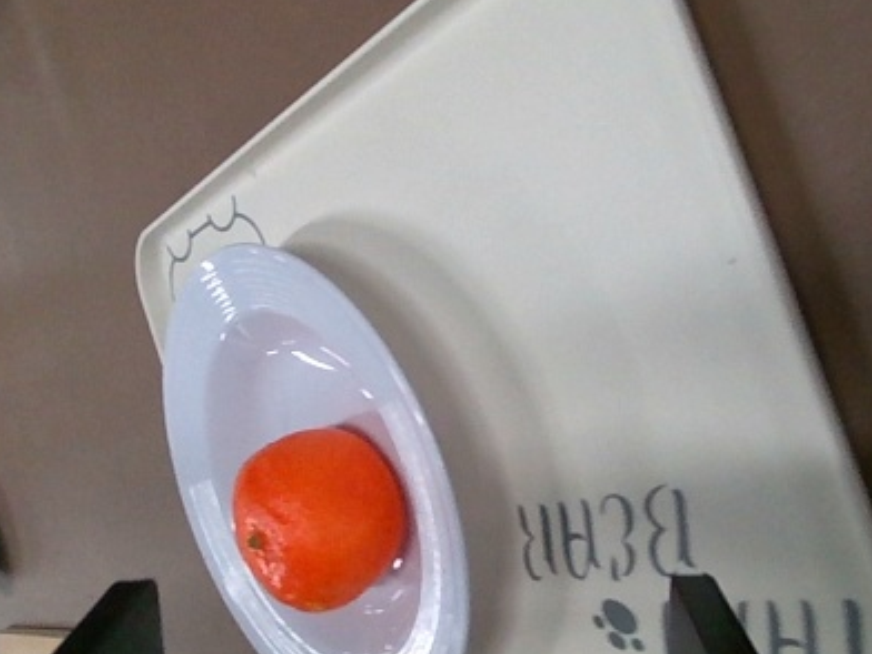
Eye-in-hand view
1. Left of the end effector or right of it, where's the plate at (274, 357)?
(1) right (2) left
2
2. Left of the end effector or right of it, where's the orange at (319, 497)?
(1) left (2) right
1
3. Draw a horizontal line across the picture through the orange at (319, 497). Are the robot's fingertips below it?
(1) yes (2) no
1
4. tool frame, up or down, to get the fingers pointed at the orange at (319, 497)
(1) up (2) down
2
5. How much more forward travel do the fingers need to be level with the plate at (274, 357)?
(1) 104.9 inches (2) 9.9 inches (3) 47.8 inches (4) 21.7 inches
2
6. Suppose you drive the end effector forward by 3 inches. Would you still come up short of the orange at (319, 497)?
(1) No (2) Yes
2
